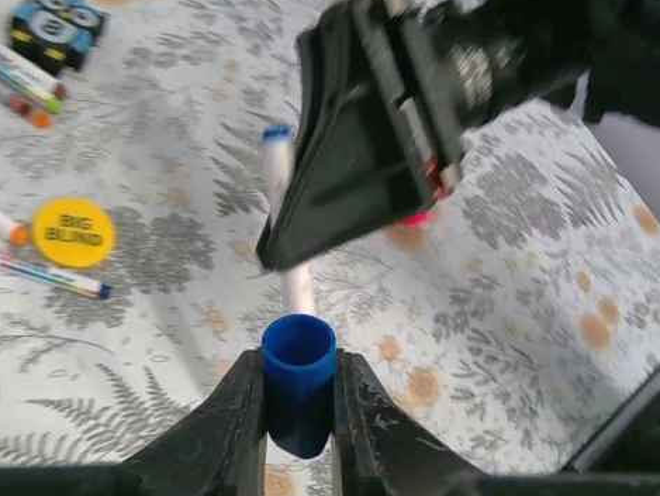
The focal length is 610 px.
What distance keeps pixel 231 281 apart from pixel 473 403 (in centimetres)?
21.1

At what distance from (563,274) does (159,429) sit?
423 millimetres

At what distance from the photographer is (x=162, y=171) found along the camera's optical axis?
0.44 metres

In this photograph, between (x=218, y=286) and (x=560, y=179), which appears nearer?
(x=218, y=286)

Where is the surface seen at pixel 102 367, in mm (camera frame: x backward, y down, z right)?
(-353, 71, -136)

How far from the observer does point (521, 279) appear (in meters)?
0.57

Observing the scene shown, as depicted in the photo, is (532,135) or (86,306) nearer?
(86,306)

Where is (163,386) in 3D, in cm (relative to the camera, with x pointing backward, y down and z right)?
(-36.4, 8.5, -10.2)

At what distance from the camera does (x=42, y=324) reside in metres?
0.35

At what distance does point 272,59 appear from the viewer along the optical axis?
1.824 ft

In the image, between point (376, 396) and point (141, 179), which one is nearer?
point (376, 396)

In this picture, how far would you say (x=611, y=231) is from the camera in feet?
2.21

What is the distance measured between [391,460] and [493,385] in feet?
1.42

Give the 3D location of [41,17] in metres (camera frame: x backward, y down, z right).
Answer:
(-0.436, -0.164, -0.206)

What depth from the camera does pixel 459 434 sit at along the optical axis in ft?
1.47

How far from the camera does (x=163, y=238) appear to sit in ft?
1.36

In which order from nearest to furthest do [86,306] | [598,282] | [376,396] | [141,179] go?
1. [376,396]
2. [86,306]
3. [141,179]
4. [598,282]

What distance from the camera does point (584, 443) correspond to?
1.647 feet

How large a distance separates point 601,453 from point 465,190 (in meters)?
0.26

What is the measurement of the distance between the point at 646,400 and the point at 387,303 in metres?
0.28

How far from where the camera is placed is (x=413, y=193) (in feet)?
0.94

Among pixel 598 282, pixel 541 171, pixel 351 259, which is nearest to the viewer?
pixel 351 259

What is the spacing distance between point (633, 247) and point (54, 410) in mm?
613
